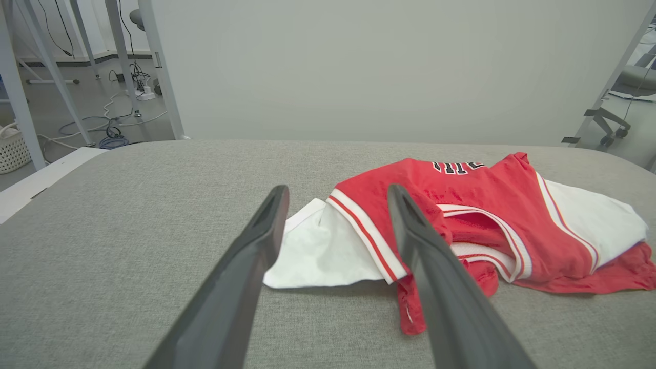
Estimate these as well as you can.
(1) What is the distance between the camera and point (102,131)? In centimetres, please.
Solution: 120.9 cm
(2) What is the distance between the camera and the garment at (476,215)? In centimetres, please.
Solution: 24.5 cm
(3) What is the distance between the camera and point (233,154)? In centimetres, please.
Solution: 38.9 cm
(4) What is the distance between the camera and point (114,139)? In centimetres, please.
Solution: 115.4 cm
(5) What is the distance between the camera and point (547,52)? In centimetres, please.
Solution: 61.2 cm
